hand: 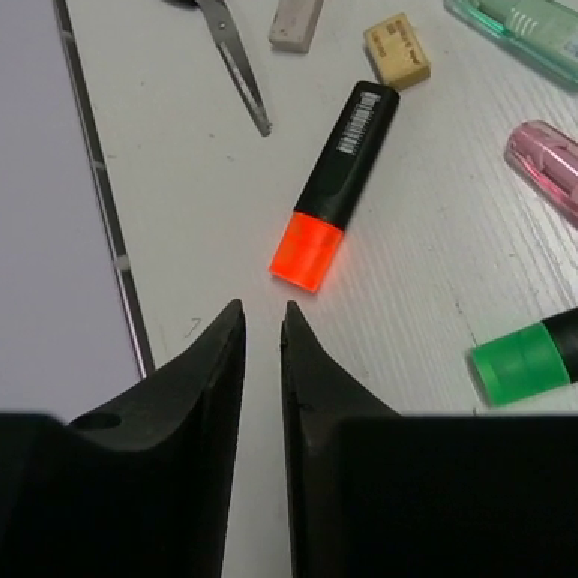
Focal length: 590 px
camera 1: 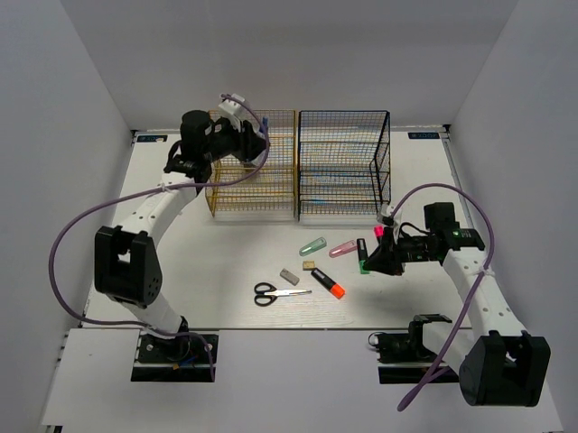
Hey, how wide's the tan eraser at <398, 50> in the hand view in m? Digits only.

0.024

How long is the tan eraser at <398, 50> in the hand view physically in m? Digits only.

0.036

